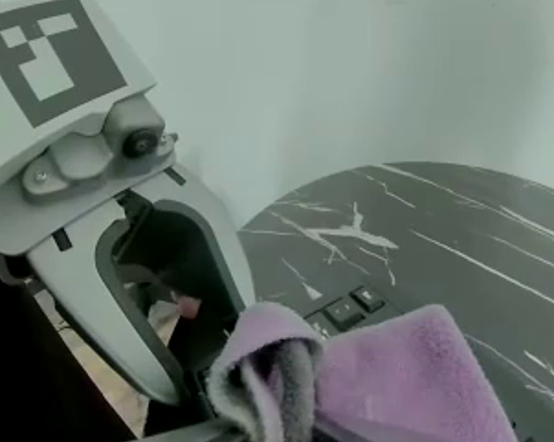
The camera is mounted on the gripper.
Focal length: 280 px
1. Distance of the cloth seen at [426, 375] from the lens, in cm? It may not be in the frame, in which case answer "absent".
~9.5cm
